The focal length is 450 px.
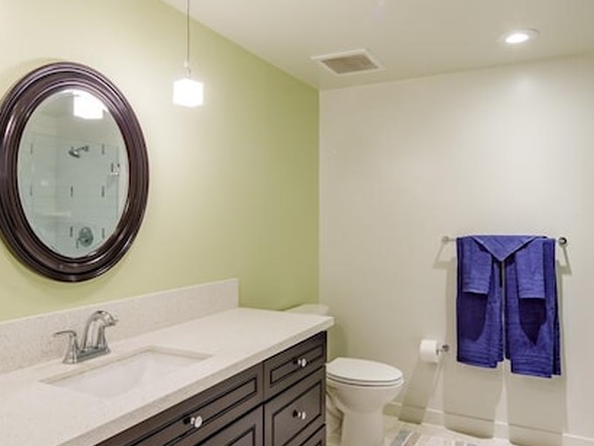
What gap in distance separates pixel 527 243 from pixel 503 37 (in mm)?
1213

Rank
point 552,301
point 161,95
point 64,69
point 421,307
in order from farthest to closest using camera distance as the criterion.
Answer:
point 421,307 → point 552,301 → point 161,95 → point 64,69

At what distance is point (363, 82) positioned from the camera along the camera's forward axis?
322cm

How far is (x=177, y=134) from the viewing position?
217cm

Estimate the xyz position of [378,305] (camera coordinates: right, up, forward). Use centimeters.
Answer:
(60, -60, 325)

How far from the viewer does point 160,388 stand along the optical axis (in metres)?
1.32

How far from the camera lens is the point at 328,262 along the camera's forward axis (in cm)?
346

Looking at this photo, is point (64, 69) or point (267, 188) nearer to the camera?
point (64, 69)

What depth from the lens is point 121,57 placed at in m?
1.89

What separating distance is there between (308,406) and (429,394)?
1332 millimetres

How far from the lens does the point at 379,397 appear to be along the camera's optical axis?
2.58 meters

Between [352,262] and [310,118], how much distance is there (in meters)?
1.13

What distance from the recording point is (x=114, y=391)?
1636 mm

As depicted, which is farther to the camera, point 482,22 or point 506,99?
point 506,99

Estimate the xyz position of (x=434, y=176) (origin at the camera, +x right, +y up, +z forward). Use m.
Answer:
(0.96, 0.32, 3.05)

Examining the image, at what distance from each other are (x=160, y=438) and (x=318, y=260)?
2.28 metres

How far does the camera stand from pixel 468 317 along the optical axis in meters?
2.82

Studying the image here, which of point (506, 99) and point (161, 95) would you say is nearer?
point (161, 95)

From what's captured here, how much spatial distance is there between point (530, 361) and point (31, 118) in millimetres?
2806

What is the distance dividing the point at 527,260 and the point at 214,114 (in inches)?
79.8

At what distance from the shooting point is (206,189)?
93.1 inches

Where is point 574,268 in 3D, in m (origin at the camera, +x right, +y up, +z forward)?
(1.69, -0.27, 2.66)

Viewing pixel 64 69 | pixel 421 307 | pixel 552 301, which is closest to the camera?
pixel 64 69
